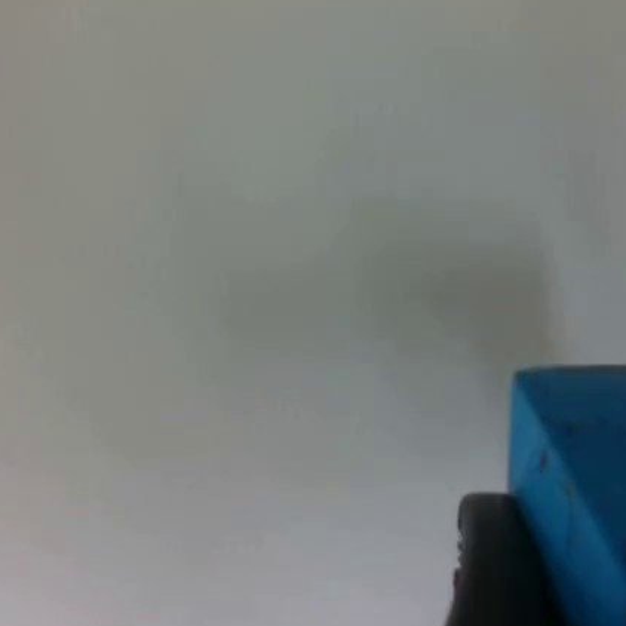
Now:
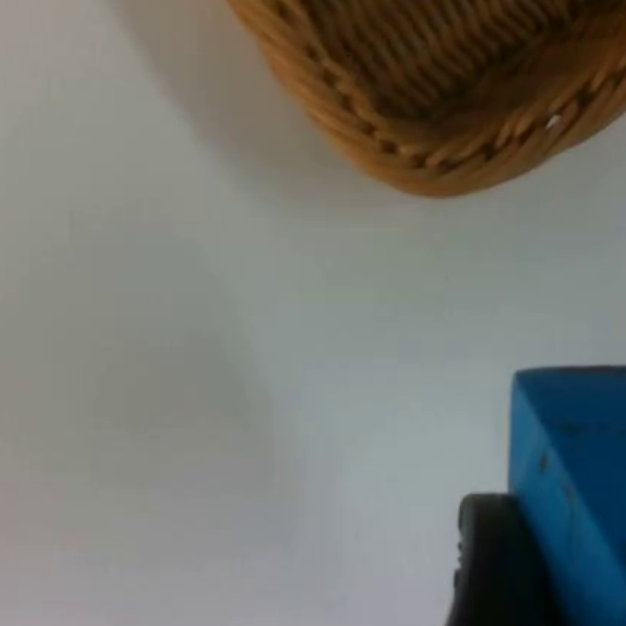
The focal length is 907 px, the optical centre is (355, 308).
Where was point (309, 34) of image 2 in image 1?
out of view
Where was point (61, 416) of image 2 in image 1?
[47, 152]
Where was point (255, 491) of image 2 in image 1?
[375, 307]
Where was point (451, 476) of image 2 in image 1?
out of view
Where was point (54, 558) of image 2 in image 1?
[39, 393]
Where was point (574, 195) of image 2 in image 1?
out of view
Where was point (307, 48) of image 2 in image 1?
out of view
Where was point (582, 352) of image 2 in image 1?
out of view
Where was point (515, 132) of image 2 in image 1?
out of view
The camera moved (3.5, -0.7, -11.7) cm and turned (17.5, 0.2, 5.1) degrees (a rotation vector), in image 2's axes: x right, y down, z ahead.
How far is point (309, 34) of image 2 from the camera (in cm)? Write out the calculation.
In image 1: out of view, so can't triangulate
Depth by eye: about 22.5 cm
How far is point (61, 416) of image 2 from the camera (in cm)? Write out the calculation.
In image 1: (47, 152)
Lens distortion: small
Corrected for the turn = (47, 152) rotated by (-17.5, -0.2, -5.1) degrees = (43, 459)
Parallax in y = 459 - 416 = 43 px
Pixels from centre = 459 - 308 = 151 px
Depth = (focal length * move down - pixels from centre * move ahead) / parallax = (907 * (-0.7) - 151 * (-11.7)) / 43 = (-634.9 - (-1766.7)) / 43 = 1131.8 / 43 = 26.3 cm
